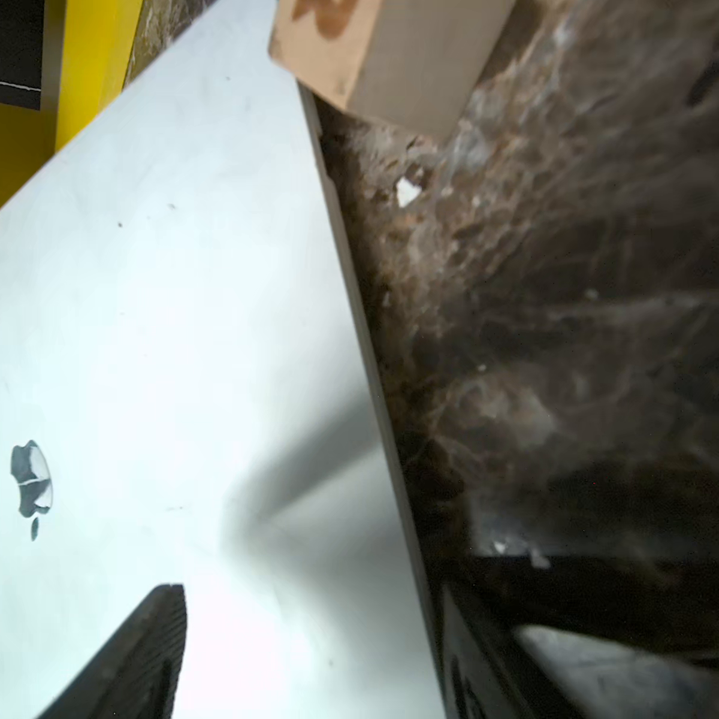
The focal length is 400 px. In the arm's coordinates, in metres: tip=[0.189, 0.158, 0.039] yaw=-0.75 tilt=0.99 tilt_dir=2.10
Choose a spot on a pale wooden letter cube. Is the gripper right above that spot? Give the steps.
Pale wooden letter cube: pixel (388, 56)
Going straight down, the gripper lands at: (327, 588)
Gap right in the picture ≈ 0.014 m
Gap up in the picture ≈ 0.103 m
Picture right, in the arm's axes = (cos(yaw), sin(yaw)) = (cos(-0.75), sin(-0.75)) = (0.732, -0.682)
Picture up, in the arm's axes = (-sin(yaw), cos(yaw)) = (0.682, 0.732)
Move = gap right * picture right + gap up * picture up = 0.014 * (0.732, -0.682) + 0.103 * (0.682, 0.732) = (0.080, 0.066) m
Target = tip + move = (0.189, 0.158) + (0.080, 0.066) = (0.269, 0.224) m
Distance to move = sqrt(0.080^2 + 0.066^2) = 0.104 m
Lined up (within 0.02 m)? 0.104 >= 0.02, so no
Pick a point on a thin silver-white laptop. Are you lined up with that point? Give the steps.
Thin silver-white laptop: pixel (139, 342)
Going straight down, the gripper lands at: (327, 588)
Gap right in the picture ≈ -0.067 m
Gap up in the picture ≈ 0.050 m
Picture right, in the arm's axes = (cos(yaw), sin(yaw)) = (cos(-0.75), sin(-0.75)) = (0.732, -0.682)
Picture up, in the arm's axes = (-sin(yaw), cos(yaw)) = (0.682, 0.732)
Move = gap right * picture right + gap up * picture up = -0.067 * (0.732, -0.682) + 0.050 * (0.682, 0.732) = (-0.015, 0.082) m
Target = tip + move = (0.189, 0.158) + (-0.015, 0.082) = (0.174, 0.240) m
Distance to move = sqrt((-0.015)^2 + 0.082^2) = 0.083 m
Lined up (within 0.02 m)? 0.083 >= 0.02, so no
